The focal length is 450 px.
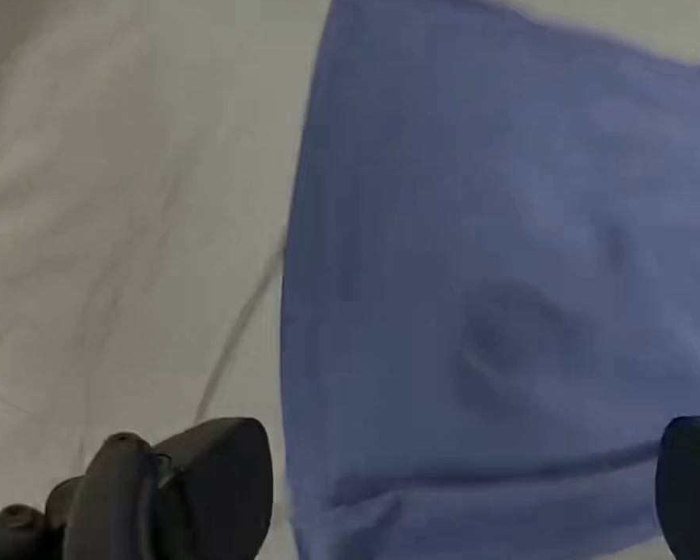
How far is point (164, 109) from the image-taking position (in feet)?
0.927

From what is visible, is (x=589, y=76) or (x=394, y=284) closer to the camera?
(x=394, y=284)

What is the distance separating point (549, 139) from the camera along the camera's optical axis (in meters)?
0.304

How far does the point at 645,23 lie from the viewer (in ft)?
1.301

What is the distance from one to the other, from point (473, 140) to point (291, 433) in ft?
0.728

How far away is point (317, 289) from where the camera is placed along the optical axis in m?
0.247

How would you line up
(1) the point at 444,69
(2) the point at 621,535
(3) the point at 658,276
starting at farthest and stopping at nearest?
(1) the point at 444,69 > (3) the point at 658,276 > (2) the point at 621,535

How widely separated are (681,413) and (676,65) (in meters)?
0.400

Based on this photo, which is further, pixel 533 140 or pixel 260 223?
pixel 533 140

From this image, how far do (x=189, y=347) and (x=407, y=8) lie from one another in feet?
1.045

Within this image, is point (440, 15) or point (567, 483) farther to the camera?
point (440, 15)

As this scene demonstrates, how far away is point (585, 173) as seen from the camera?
296 mm

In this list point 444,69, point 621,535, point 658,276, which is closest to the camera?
point 621,535

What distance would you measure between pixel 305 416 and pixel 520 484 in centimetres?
11.9

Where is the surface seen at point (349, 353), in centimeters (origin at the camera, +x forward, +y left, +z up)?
(23.6, 0.1, -3.9)

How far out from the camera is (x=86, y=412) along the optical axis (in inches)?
8.43

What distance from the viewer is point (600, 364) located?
24.3cm

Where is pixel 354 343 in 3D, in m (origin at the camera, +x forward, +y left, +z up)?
(0.238, -0.002, -0.033)

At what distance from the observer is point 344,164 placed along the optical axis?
0.276 meters

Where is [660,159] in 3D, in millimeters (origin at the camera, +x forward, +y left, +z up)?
(312, -266, 102)

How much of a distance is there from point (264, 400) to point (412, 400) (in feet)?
0.248

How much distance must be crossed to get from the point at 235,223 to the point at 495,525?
218 millimetres

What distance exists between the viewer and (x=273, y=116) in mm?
286
